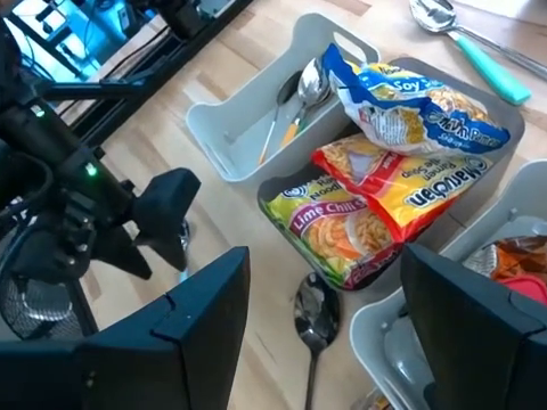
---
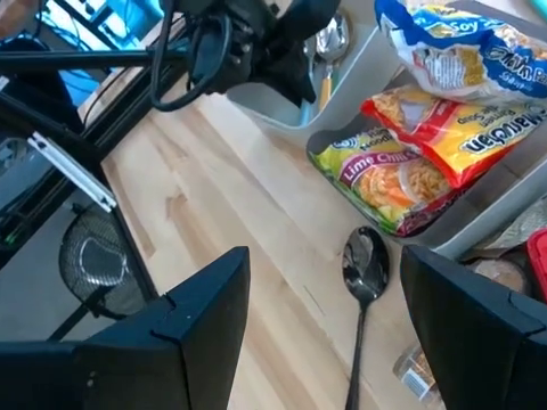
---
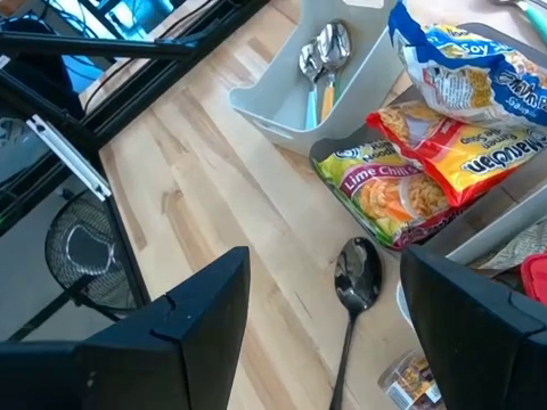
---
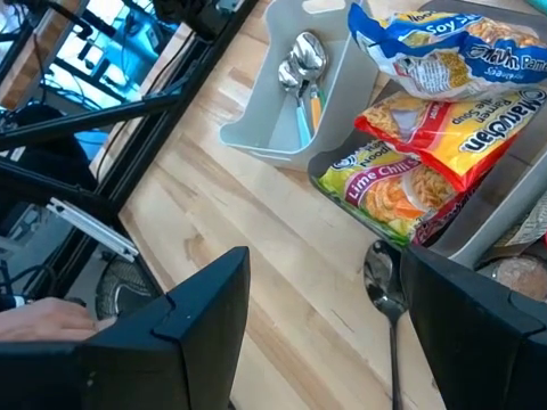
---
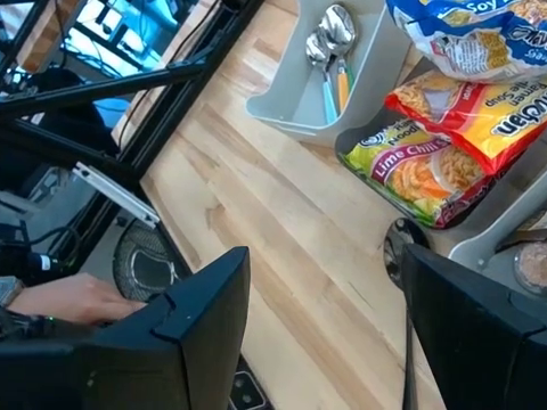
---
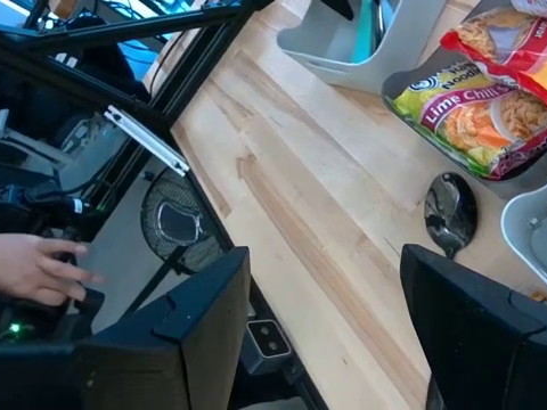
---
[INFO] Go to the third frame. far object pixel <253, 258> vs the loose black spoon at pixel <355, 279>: Pixel <253, 258>.
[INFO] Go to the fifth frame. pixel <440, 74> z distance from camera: 12 in.
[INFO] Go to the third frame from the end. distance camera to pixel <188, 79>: 24 in.
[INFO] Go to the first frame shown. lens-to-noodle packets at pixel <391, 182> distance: 11 in.
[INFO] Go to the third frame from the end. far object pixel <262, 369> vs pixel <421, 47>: Pixel <262, 369>.
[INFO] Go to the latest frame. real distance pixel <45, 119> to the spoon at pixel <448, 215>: 82 in.
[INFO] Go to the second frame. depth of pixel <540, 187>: 11 in.
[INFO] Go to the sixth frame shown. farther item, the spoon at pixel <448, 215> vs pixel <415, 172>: Pixel <415, 172>.
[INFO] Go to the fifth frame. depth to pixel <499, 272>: 11 in.
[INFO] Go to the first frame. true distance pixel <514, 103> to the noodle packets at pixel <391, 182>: 7 in.
